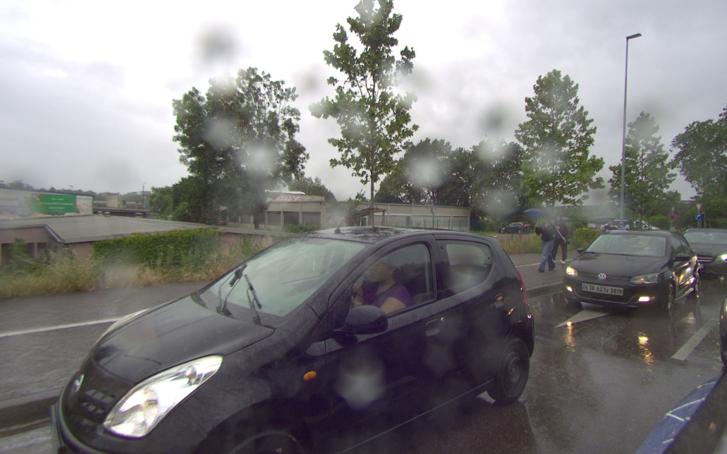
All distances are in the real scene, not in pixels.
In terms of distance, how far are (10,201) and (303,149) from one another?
33049mm

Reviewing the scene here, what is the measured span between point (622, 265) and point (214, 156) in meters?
29.6

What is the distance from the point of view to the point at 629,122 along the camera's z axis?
23764 mm

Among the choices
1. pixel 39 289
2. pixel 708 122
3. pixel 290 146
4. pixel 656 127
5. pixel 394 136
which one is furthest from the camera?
pixel 708 122

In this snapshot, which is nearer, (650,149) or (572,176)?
(572,176)

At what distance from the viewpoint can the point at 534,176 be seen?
1930cm

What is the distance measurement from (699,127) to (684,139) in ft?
7.59

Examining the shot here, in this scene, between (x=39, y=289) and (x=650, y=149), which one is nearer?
(x=39, y=289)

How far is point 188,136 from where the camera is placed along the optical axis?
102 ft

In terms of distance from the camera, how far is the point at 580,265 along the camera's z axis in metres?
7.25

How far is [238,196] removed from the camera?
31.5 m

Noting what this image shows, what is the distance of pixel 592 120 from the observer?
19.1m

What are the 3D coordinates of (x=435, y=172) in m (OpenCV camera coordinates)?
(13.60, -9.95, 74.75)

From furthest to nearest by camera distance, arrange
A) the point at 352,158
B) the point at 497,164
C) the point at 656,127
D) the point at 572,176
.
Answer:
the point at 497,164 > the point at 656,127 > the point at 572,176 > the point at 352,158

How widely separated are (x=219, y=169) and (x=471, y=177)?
153ft

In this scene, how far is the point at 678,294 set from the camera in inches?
270

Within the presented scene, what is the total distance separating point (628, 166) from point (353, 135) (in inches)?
996

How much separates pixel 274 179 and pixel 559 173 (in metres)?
23.2

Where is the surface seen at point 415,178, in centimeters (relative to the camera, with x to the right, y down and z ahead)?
(998, -889, 7554)

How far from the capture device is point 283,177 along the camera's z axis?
3768 cm

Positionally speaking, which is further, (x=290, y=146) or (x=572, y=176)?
(x=290, y=146)

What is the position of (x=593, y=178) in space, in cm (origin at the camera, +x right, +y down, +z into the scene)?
(1117, -228, 1922)

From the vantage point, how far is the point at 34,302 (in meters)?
5.74
